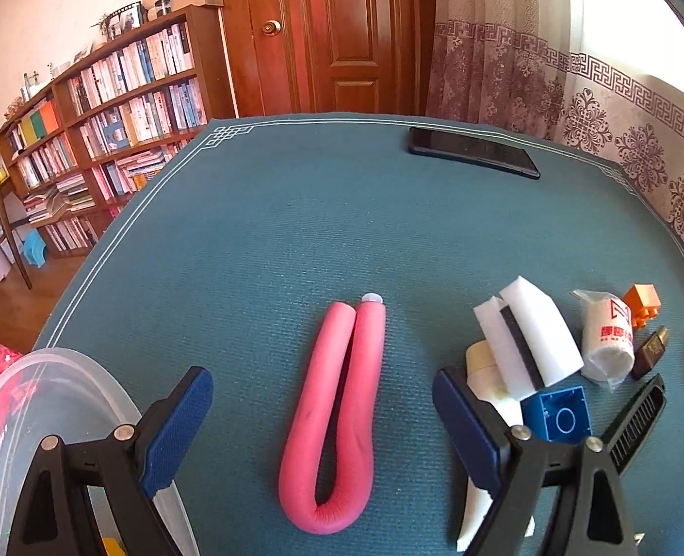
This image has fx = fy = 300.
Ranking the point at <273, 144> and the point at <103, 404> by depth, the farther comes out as the point at <273, 144>.
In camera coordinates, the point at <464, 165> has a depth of 29.6 centimetres.
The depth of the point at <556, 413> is 10.3 centimetres.
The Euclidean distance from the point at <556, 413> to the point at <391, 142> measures 32.6 centimetres.
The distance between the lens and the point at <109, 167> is 104.3 centimetres.
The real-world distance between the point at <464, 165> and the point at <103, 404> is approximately 37.7 centimetres.
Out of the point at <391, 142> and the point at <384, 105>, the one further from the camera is the point at <384, 105>.
